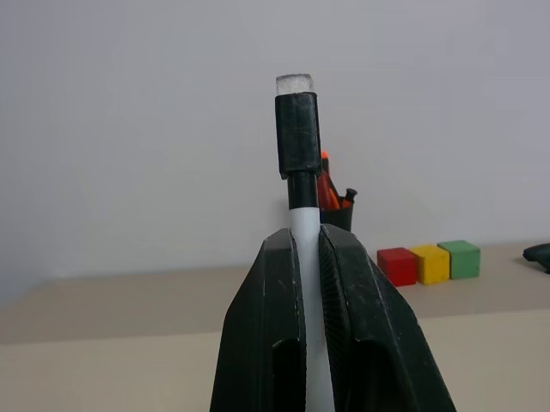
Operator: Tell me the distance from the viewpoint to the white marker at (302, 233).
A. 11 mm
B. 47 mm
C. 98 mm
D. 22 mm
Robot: C
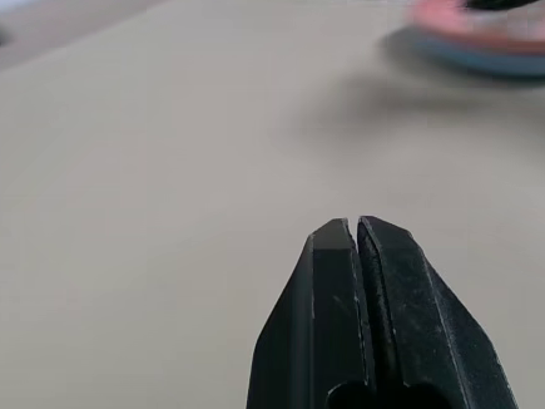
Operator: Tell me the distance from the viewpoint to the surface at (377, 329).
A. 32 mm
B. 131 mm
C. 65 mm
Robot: C
